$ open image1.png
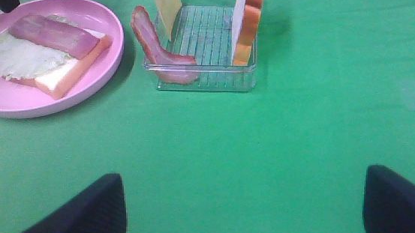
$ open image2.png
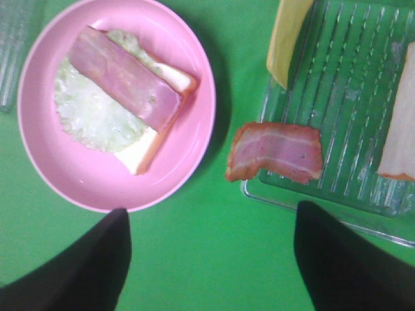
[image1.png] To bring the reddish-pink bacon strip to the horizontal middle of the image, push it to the right.
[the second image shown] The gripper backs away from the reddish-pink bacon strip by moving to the left.
